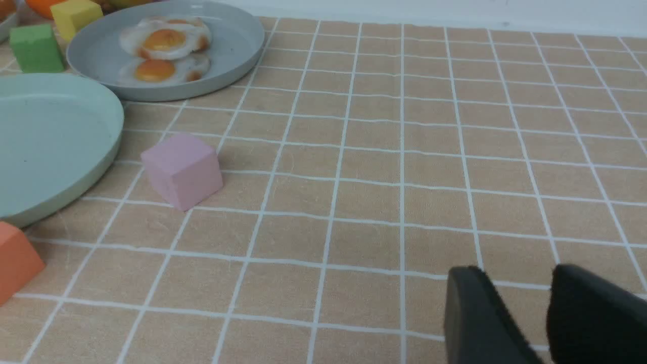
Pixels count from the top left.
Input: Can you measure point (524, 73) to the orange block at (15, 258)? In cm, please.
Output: 48.1 centimeters.
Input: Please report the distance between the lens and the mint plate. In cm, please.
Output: 38.4 centimeters.
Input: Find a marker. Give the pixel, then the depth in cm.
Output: This image doesn't seem to have a marker in it.
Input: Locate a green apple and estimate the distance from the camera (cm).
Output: I don't see a green apple.
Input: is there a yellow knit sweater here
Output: No.
